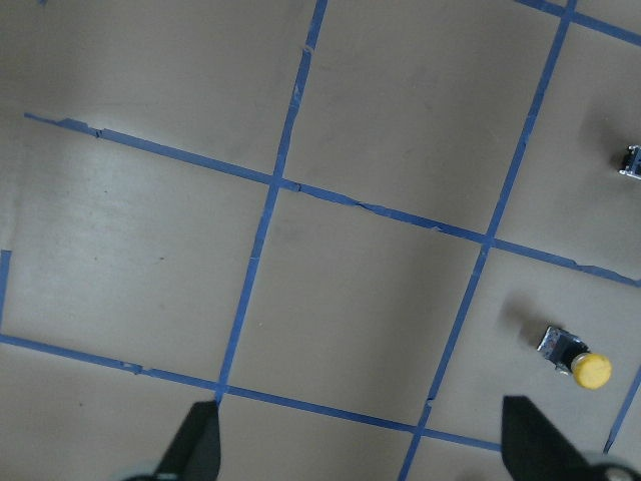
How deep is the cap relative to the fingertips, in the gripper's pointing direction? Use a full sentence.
The axial distance from the jaws to the cap is 29.4 cm.
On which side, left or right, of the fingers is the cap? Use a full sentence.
To bring the tool in line with the cap, nudge it right.
